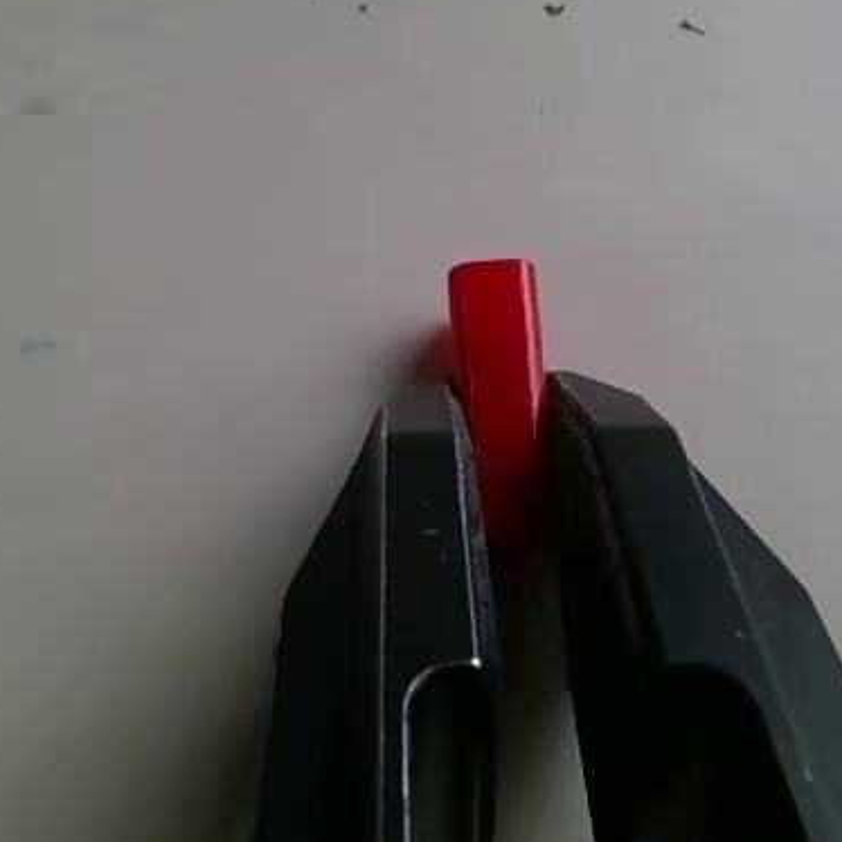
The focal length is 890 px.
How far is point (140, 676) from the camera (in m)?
0.09
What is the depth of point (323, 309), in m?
0.11
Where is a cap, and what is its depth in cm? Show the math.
Pixel: (498, 356)
Edge pixels: (489, 259), (517, 542)
Apparent size = √((517 - 489)² + (542 - 259)²) = 284 px
Physical size ≈ 3.2 cm
Distance from the camera = focal length · physical size / apparent size = 890 · 3.2 / 284 = 10.0 cm
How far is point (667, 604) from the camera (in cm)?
6.2
